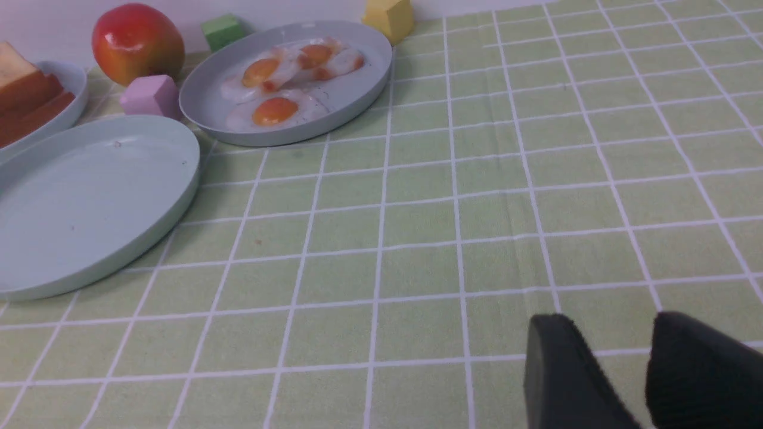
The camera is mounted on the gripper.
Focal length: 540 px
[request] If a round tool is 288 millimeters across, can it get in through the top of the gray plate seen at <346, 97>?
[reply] No
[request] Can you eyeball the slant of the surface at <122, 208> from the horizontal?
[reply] 2°
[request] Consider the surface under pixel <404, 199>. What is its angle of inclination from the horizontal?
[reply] 0°
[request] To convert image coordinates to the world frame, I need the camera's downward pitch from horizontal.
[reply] 42°
